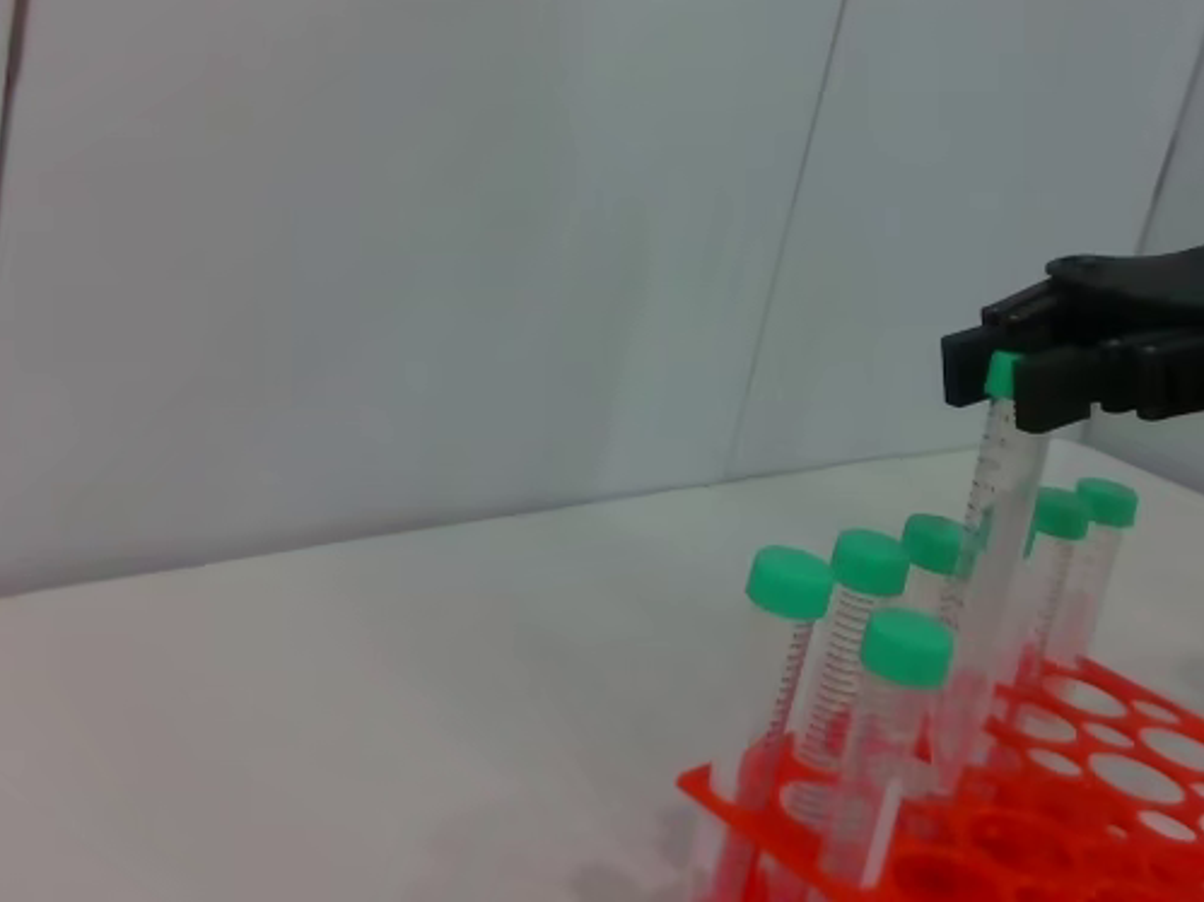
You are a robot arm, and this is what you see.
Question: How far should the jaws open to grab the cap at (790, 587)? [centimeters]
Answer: 2.1 centimeters

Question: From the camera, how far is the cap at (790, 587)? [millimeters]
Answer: 362 millimeters

